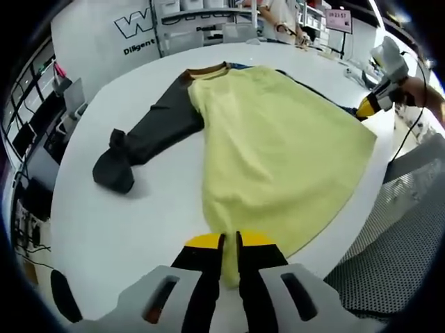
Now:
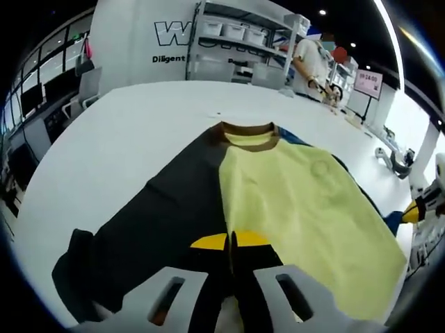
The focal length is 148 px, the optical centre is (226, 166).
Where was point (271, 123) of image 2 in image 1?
[224, 62]
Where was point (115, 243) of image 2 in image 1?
[138, 134]
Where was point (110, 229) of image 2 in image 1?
[135, 131]
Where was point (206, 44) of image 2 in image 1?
[170, 22]
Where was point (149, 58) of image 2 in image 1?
[120, 53]
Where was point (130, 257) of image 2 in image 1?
[146, 133]
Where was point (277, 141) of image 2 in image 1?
[228, 71]
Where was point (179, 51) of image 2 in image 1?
[146, 37]
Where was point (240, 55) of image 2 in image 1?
[207, 21]
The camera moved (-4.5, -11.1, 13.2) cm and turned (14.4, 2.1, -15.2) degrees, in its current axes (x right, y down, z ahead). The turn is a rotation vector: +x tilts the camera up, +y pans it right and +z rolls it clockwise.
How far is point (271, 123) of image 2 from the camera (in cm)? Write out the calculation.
Same point in image 1: (224, 62)
Lens distortion: too large to triangulate
Estimated depth ≈ 29.0 cm
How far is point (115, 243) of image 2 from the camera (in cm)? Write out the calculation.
Same point in image 1: (138, 134)
Lens distortion: too large to triangulate
Estimated depth ≈ 9.2 cm
